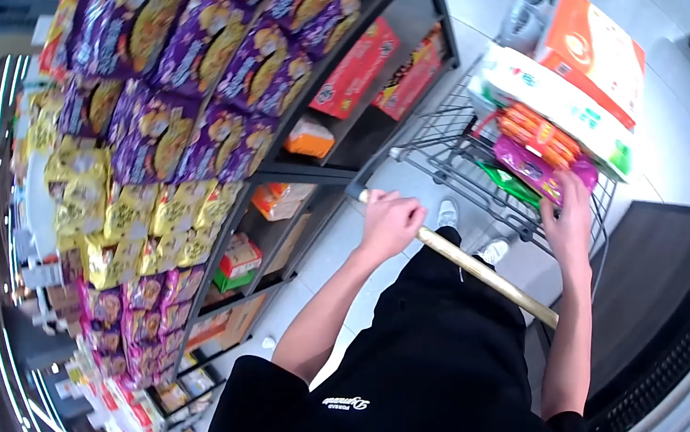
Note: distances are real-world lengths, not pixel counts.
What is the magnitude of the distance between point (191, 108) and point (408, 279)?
0.593m

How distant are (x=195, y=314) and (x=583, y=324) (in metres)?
1.308

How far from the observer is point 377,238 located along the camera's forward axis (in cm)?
44.4

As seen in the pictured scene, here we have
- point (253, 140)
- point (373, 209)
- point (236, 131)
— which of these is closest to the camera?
point (373, 209)

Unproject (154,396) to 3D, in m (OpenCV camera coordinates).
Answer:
(-1.987, 1.766, 1.965)

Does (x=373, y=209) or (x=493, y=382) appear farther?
(x=373, y=209)

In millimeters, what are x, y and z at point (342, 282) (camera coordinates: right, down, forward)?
(-5, 100, 429)

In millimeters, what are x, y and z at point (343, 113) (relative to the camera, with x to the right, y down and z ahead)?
(-9, -351, 942)

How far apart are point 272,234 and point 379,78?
0.792 m

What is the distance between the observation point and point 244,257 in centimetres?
122.0

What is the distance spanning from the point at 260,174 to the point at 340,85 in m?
0.367

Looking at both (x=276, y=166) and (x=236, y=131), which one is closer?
(x=236, y=131)

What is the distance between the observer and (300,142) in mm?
901

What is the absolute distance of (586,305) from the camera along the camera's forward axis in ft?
0.969

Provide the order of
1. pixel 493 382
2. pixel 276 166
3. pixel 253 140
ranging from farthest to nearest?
pixel 276 166 > pixel 253 140 > pixel 493 382

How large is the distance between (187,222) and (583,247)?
2.847ft

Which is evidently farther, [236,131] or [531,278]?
[531,278]

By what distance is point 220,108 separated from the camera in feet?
1.689

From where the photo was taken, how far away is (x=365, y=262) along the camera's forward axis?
0.436m

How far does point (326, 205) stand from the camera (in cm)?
152.1

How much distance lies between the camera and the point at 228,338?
1.895 m

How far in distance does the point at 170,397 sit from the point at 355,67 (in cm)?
313.0

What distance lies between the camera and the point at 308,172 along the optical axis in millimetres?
935
